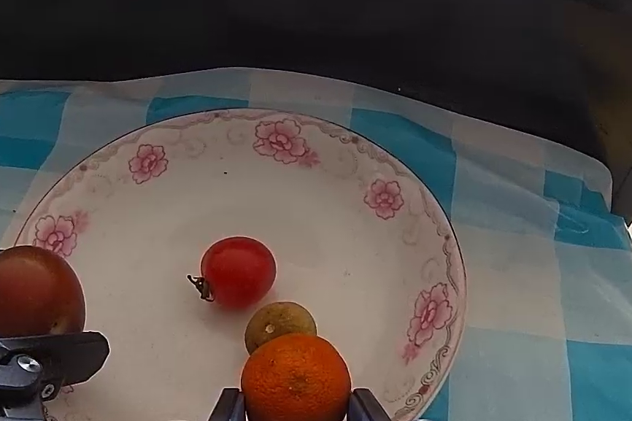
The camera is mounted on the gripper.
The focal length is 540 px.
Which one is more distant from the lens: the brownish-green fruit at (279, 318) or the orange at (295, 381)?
The brownish-green fruit.
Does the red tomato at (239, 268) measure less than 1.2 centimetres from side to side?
No.
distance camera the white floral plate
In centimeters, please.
23.7 centimetres.
